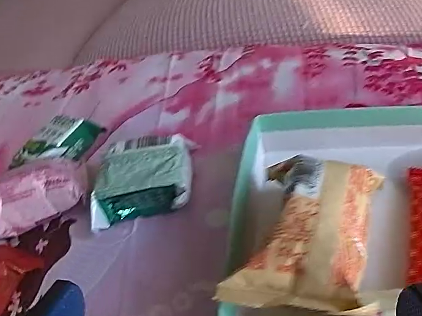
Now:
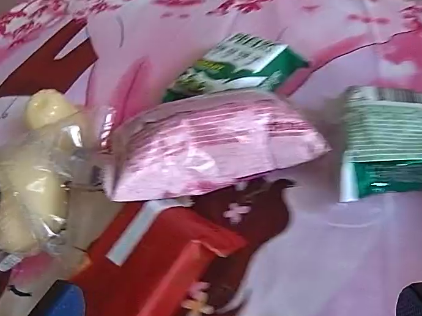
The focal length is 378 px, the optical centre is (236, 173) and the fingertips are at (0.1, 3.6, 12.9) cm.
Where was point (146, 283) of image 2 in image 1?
out of view
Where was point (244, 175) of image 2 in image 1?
[40, 219]
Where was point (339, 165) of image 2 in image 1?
[90, 203]
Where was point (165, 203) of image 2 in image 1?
out of view
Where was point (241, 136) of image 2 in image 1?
[29, 193]
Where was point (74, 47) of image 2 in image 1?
out of view
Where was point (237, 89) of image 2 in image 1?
[42, 159]
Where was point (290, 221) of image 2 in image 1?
[70, 246]
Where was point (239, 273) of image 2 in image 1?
[37, 285]
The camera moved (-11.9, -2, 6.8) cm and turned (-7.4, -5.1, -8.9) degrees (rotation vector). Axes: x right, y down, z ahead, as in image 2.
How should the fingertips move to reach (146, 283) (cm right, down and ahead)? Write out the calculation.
Same point in image 1: out of view, so can't triangulate
Estimated depth ≈ 14.3 cm
Right of the camera ≈ -3.6 cm
Down from the camera ≈ 4.4 cm
From the fingertips = (right, down, depth) − fingertips = (-3.6, 4.4, 14.3) − (0.1, 3.6, 12.9) = (-3.7, 0.8, 1.4) cm
Between the fingers? maybe
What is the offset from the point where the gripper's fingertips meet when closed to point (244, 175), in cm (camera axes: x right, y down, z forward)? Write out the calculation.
Same point in image 1: (40, 219)
Lens distortion: too large to triangulate
Estimated depth ≈ 17.8 cm
Right of the camera = (x − centre x) × depth / focal length = (244 − 236) × 17.8 / 378 = 0.4 cm
Down from the camera = (y − centre y) × depth / focal length = (175 − 173) × 17.8 / 378 = 0.1 cm
From the fingertips = (right, down, depth) − fingertips = (0.4, 0.1, 17.8) − (0.1, 3.6, 12.9) = (0.3, -3.5, 4.9) cm
Between the fingers? no
